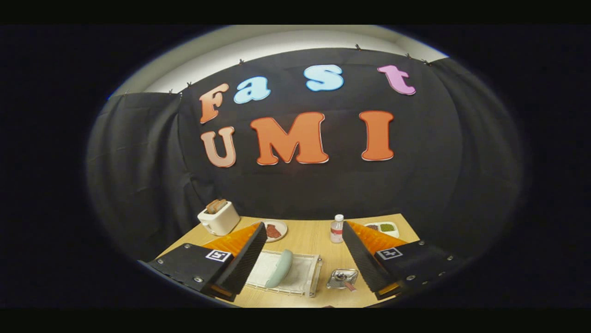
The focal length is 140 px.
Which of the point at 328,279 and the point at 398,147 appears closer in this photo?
the point at 328,279

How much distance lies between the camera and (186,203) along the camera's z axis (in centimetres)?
86.2

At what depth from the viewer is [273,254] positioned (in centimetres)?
54.8

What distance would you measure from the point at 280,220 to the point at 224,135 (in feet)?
2.050

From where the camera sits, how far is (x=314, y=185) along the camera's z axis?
743 millimetres

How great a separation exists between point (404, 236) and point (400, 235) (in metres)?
0.026

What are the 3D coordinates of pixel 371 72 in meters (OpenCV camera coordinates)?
(0.373, -0.547, 0.469)

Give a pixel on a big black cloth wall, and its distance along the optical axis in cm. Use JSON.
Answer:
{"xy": [323, 185], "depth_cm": 73.0}

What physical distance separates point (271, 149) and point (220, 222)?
47.6 cm

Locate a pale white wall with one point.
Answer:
(277,41)

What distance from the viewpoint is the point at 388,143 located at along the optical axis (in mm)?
584

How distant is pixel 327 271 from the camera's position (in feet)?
1.521

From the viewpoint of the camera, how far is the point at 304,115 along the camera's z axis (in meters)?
0.623

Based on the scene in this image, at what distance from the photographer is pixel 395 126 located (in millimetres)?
542

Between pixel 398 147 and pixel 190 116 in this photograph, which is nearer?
pixel 398 147

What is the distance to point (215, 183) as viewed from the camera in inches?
36.74

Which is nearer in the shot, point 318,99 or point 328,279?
point 328,279

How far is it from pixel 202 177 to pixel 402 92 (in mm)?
1446

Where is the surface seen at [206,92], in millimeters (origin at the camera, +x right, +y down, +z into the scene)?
(-633, -622, 678)

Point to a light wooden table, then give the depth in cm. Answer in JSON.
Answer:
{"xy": [307, 238], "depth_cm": 66.0}
